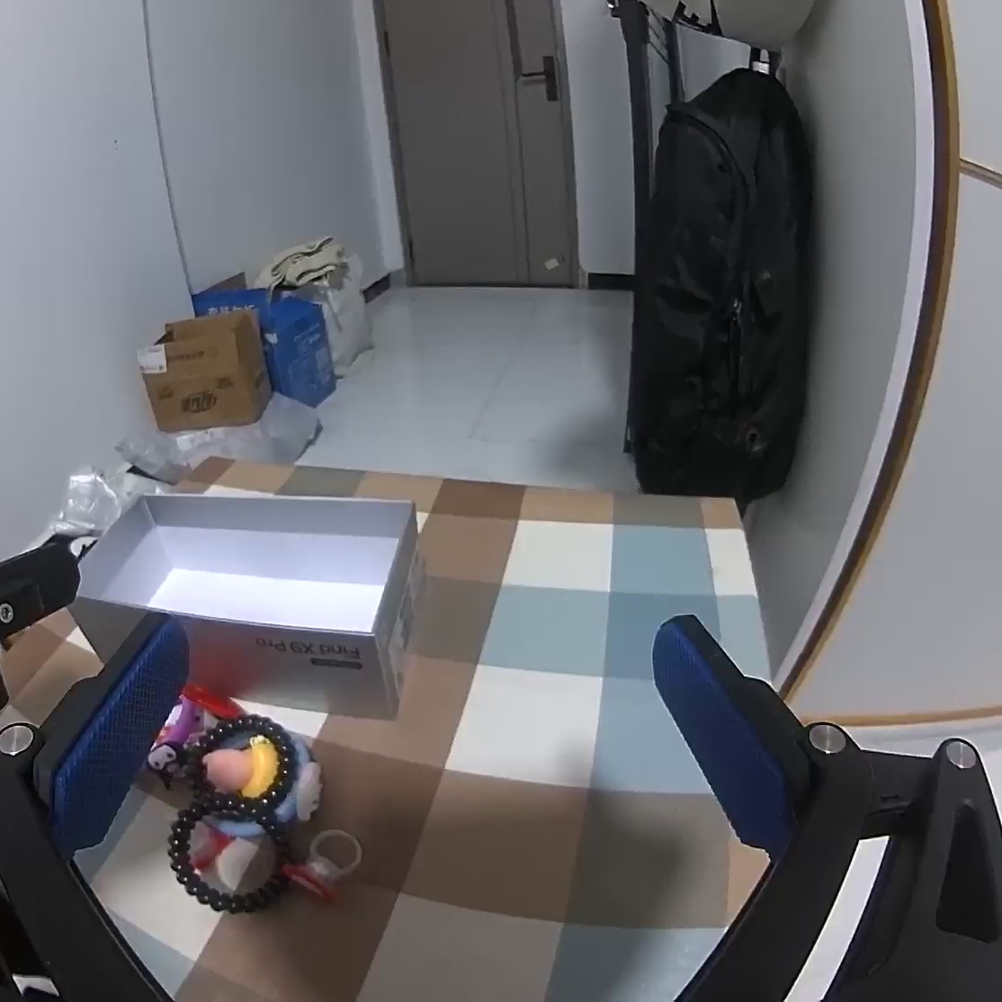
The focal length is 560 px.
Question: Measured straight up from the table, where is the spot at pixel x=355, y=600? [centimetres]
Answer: ~0.0 cm

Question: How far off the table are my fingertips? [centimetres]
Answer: ~12.9 cm

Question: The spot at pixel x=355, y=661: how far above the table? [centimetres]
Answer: ~4.5 cm

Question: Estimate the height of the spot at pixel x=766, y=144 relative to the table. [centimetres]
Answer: ~24.7 cm

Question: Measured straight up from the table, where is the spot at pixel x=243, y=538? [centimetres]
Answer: ~3.4 cm

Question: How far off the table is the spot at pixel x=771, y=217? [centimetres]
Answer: ~18.4 cm

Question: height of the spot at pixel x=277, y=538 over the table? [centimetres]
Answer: ~3.5 cm

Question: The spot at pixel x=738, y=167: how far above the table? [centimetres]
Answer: ~22.4 cm

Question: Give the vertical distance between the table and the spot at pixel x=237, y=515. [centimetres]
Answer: ~5.0 cm

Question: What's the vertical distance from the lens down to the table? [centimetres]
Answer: ~22.5 cm

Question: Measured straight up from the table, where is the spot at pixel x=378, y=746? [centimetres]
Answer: ~0.0 cm

